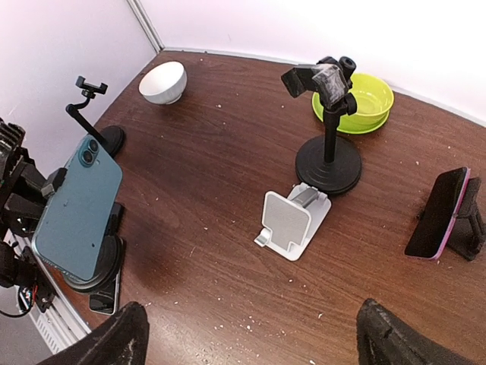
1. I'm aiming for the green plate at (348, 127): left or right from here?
Right.
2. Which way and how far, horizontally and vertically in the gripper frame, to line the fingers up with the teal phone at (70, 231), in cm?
16.0 centimetres to the left, then 3.1 centimetres down.
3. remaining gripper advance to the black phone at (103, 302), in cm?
19.9 centimetres.
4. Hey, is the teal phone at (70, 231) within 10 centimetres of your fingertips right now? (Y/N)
N.
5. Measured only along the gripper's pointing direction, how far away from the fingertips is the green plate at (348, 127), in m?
0.370 metres.
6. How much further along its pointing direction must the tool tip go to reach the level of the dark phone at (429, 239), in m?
0.158 metres.
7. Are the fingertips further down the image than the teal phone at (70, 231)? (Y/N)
Y.
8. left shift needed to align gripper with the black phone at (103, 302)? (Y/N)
Y.
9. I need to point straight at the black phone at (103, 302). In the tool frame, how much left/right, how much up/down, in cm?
26.2 centimetres to the left, then 26.9 centimetres down.
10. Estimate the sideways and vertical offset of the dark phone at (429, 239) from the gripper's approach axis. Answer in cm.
23.7 centimetres to the right, then 9.3 centimetres down.
